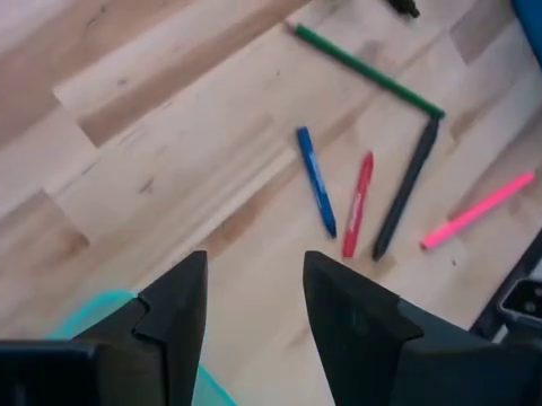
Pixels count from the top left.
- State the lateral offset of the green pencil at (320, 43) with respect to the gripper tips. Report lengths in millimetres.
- right by 62 mm
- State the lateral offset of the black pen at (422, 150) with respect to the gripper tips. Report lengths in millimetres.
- right by 160 mm
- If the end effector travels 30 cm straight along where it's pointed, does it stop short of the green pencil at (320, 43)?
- nope
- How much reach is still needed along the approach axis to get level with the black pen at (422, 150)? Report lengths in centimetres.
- 22.1 cm
